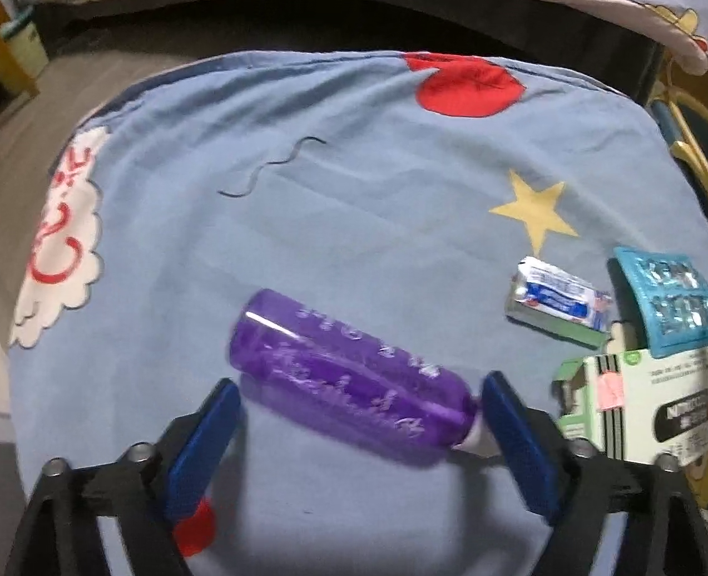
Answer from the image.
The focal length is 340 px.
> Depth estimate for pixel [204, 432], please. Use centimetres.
It's about 8.2 centimetres away.
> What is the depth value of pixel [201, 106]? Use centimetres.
17.3 centimetres from the camera.
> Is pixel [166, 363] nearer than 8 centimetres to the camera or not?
nope
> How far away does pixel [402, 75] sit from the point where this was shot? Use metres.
Roughly 0.182 metres.
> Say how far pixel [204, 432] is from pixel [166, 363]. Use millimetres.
Estimated: 64 millimetres.
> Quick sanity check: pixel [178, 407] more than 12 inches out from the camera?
nope
